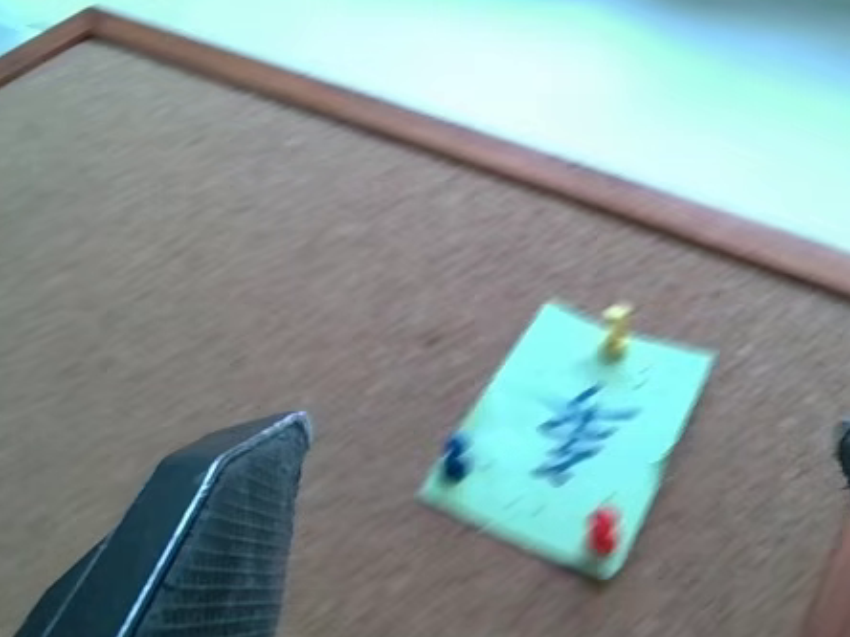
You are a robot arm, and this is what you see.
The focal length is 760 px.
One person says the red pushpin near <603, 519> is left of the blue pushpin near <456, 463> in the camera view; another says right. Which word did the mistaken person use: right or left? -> left
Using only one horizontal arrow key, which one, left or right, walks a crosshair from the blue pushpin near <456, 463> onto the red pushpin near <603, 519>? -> right
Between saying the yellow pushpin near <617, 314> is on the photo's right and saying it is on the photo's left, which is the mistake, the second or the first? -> the second
